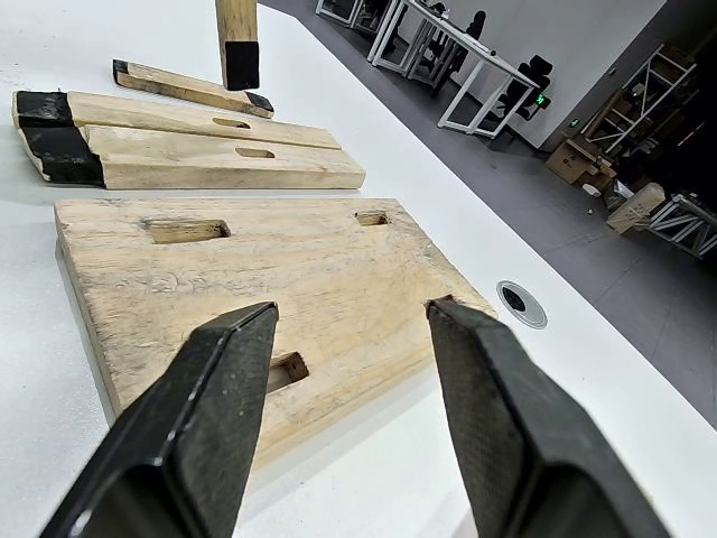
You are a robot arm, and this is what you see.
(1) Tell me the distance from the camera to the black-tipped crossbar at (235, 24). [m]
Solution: 0.216
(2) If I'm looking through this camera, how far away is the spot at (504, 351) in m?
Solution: 0.066
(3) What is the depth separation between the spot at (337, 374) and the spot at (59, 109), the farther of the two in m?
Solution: 0.036
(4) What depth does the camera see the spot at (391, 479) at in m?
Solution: 0.171
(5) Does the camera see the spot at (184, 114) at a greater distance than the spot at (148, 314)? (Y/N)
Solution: Y.
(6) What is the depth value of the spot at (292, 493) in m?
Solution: 0.148
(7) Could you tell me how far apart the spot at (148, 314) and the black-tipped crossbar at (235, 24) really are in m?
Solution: 0.194
